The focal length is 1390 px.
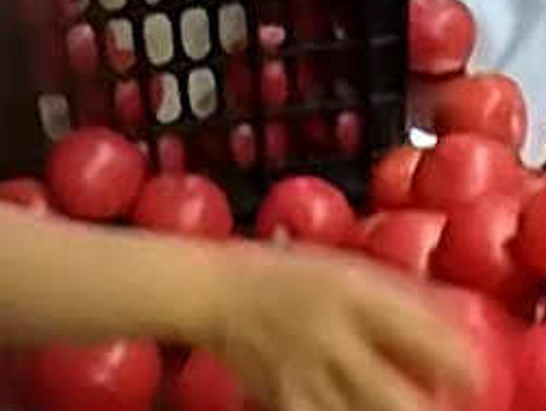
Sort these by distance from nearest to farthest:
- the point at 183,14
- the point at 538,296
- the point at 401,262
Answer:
the point at 538,296 → the point at 401,262 → the point at 183,14

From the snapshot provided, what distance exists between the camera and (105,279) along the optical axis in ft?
2.324

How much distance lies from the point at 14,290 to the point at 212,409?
0.165m

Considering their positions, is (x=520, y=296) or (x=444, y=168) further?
(x=444, y=168)

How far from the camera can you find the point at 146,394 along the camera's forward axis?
2.821 feet

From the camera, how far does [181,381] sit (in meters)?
0.835

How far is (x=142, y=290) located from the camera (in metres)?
0.697

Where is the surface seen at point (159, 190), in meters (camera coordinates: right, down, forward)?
(-0.081, -0.011, 0.996)

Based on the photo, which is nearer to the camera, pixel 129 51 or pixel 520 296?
pixel 520 296

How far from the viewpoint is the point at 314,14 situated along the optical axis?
1005 mm

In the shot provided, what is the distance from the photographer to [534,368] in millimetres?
716

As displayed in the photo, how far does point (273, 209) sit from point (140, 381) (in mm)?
182

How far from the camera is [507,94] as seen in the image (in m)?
1.061

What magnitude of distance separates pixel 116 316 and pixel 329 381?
133 millimetres

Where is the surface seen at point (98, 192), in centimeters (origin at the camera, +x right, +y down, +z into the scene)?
(-12.2, -0.9, 97.4)

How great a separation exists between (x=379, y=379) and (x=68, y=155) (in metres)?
0.417

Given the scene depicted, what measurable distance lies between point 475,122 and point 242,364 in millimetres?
436

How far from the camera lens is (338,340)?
2.090ft

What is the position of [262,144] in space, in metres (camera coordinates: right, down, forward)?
(-0.008, -0.046, 1.059)

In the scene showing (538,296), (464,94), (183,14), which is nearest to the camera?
(538,296)

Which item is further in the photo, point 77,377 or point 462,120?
point 462,120

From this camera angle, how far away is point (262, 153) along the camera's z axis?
106.2 centimetres

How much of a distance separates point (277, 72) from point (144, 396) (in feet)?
0.919
